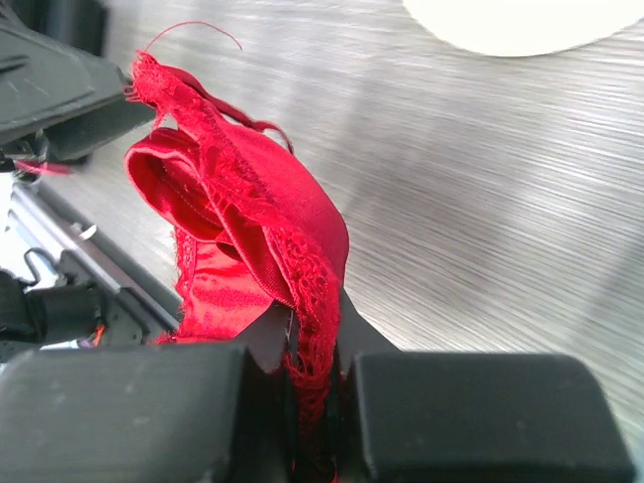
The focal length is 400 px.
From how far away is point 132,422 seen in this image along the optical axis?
3.0 centimetres

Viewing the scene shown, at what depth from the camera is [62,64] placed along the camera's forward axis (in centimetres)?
15.8

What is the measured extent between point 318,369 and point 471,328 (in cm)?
16.6

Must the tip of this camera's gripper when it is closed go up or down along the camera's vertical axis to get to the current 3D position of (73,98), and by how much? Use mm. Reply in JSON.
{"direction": "up", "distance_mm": 77}

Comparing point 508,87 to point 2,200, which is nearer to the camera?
point 508,87

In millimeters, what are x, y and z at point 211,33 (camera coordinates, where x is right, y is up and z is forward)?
(-100, 185, 349)

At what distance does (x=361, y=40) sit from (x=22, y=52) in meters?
0.192

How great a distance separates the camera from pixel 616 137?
0.188 metres

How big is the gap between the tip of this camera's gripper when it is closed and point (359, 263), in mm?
122

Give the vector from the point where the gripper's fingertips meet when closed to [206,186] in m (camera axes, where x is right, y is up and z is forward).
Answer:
(-0.028, 0.032, -0.046)

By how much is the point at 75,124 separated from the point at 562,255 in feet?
0.936

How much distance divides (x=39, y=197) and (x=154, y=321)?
1.084 ft

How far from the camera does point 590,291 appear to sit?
0.639ft

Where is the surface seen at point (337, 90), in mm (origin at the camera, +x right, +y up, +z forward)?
(10, 106, 276)

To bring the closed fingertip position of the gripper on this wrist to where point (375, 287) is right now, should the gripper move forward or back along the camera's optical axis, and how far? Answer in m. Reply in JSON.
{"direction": "forward", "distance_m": 0.112}

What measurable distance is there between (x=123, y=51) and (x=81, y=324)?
30.1 cm

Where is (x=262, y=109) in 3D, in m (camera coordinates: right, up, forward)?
(-0.049, 0.106, 0.316)

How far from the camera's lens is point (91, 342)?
0.444 m

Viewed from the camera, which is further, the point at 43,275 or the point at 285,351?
the point at 43,275

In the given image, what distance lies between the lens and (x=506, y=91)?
0.215 meters

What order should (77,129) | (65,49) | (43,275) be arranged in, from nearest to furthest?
(65,49) < (77,129) < (43,275)

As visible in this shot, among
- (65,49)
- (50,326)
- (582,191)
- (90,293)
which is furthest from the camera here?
(90,293)

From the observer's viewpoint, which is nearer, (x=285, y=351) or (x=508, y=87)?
(x=285, y=351)

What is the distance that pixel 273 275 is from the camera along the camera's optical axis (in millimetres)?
106

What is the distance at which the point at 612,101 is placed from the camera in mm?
189

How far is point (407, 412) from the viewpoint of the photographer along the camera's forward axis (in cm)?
3.2

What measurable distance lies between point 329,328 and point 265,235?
0.092 ft
